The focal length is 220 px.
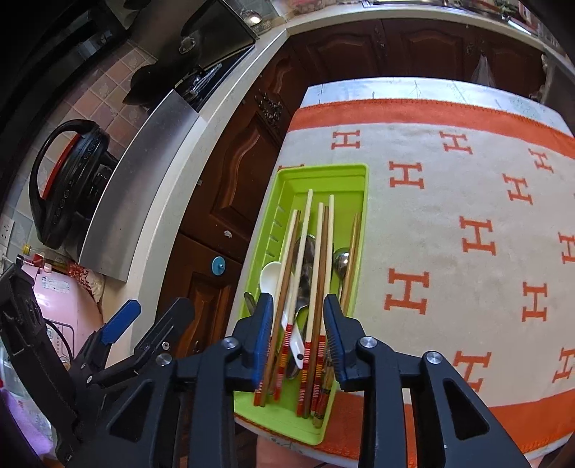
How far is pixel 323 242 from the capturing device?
23.4 cm

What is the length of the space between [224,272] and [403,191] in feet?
1.180

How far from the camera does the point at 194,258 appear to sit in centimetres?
36.4

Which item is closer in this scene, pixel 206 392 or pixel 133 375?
pixel 206 392

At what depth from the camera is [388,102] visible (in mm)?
310

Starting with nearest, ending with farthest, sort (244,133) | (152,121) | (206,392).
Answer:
(206,392) < (152,121) < (244,133)

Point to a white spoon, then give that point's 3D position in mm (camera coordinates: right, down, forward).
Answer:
(270, 275), at (-32, 32, 253)

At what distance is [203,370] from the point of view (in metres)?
0.063

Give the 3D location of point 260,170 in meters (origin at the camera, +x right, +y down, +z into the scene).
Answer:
(-0.095, -0.195, 0.529)

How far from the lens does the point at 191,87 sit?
48.4 centimetres

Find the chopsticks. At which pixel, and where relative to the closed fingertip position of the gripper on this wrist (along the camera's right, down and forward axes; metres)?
(315,273), offset (0.017, -0.010, 0.098)

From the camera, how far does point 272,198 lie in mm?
270

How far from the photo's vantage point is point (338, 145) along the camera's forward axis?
1.037 feet

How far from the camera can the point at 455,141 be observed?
0.780 feet

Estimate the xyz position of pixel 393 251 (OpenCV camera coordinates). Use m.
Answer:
(0.108, 0.004, 0.232)

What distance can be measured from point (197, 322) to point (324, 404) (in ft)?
0.950

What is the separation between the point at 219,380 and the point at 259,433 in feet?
0.820

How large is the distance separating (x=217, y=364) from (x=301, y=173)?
0.249m

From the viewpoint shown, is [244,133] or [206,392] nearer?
[206,392]
